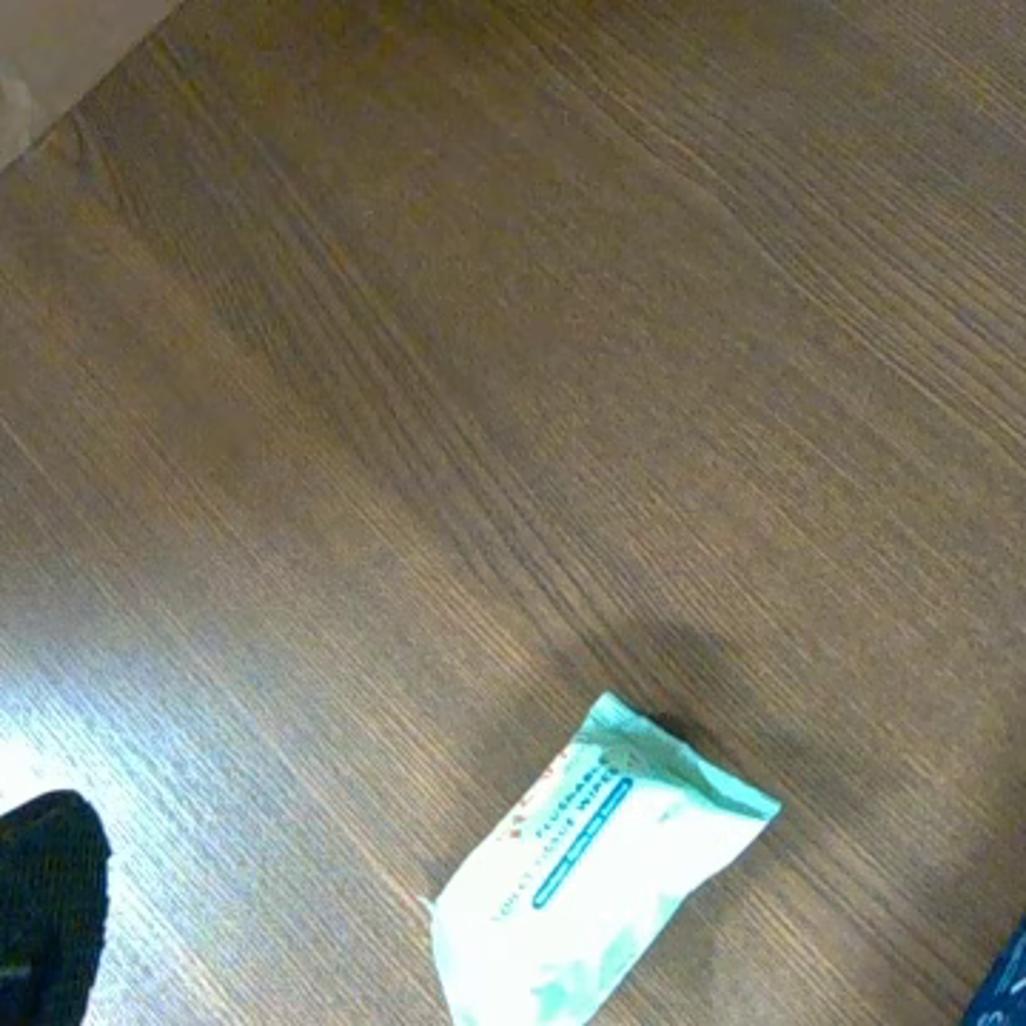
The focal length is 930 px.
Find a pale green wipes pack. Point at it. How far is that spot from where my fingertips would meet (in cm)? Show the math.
Where the fingertips would meet: at (613, 842), depth: about 9.5 cm
Pale green wipes pack: at (636, 816), depth: about 28.8 cm
Ahead = object depth - fingertip depth = 28.8 - 9.5 = 19.3 cm
Right of the fingertips: about 0.5 cm
Down from the fingertips: about 6.0 cm
Distance = sqrt(ahead^2 + right^2 + down^2) = sqrt(19.3^2 + 0.5^2 + 6.0^2) = 20.2 cm
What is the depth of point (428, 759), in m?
0.345
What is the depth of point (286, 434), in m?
0.379
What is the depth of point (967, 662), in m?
0.331
